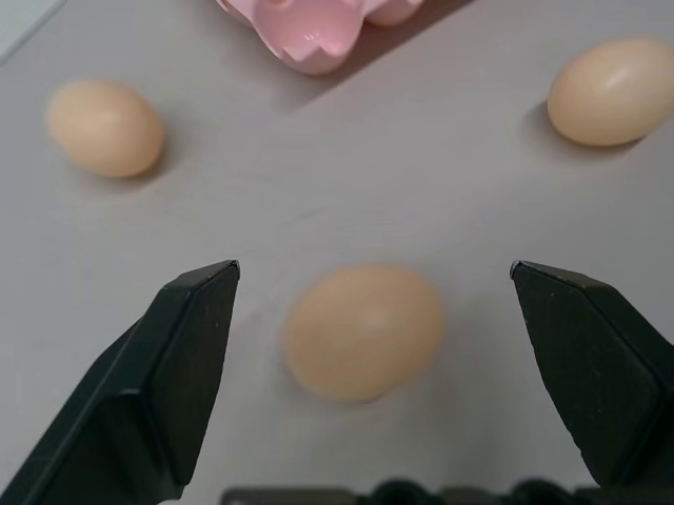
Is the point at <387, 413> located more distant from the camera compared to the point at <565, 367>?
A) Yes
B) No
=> A
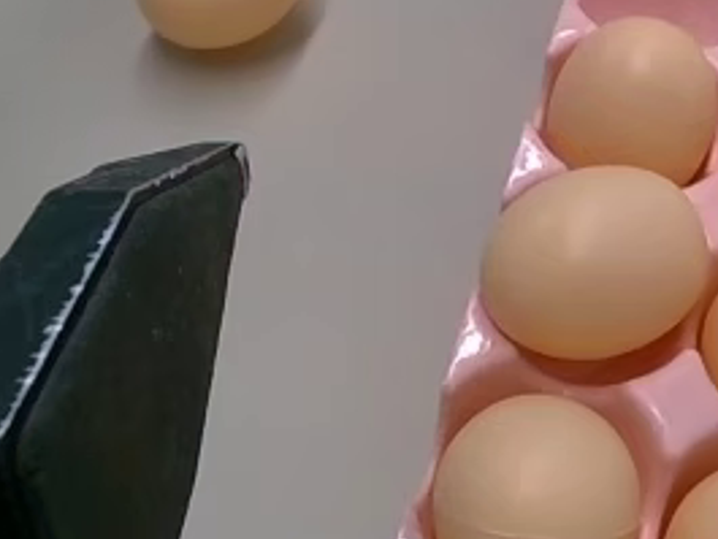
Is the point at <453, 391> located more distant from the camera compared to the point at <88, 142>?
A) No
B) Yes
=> A
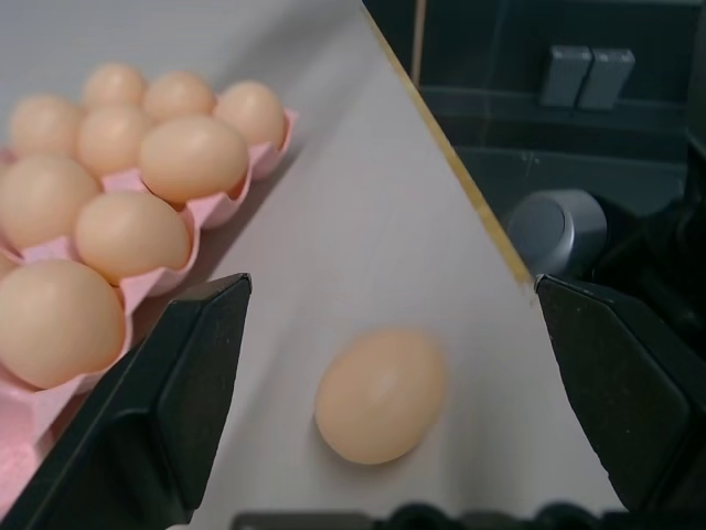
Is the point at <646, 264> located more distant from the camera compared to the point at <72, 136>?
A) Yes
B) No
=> A
